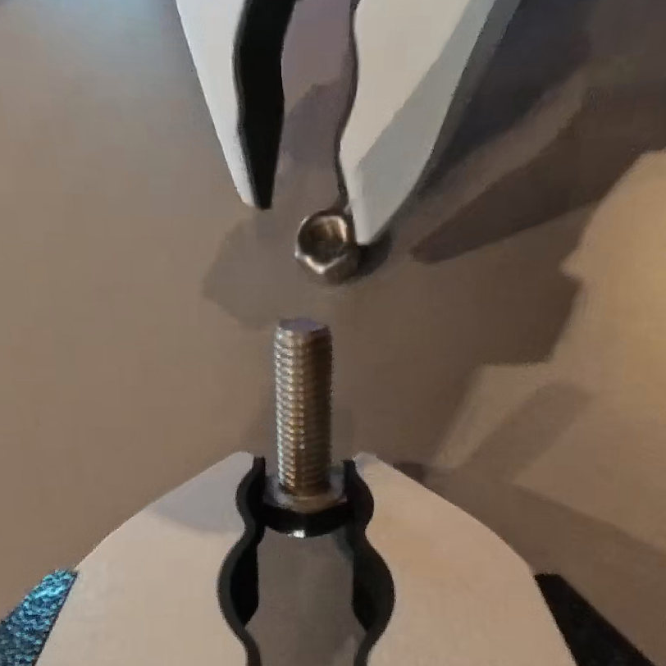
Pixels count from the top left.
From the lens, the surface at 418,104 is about 14.2 cm away.
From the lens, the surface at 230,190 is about 21.5 cm away.
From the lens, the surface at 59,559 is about 16.5 cm away.
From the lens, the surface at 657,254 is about 15.6 cm away.
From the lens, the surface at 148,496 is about 16.6 cm away.
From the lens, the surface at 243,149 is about 16.7 cm away.
